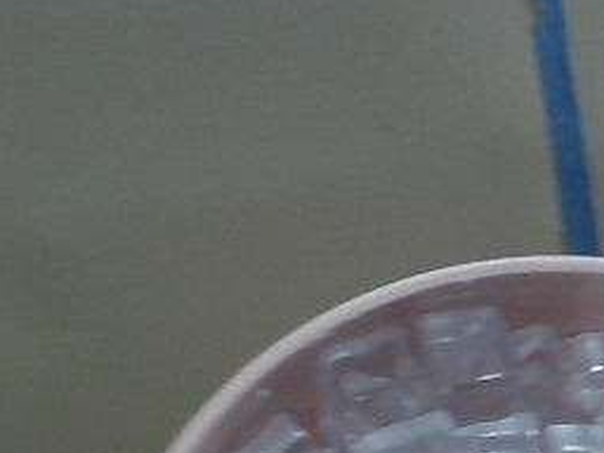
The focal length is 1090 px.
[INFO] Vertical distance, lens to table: 328 mm
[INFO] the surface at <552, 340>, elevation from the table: 49 mm
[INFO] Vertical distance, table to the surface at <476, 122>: 0 mm
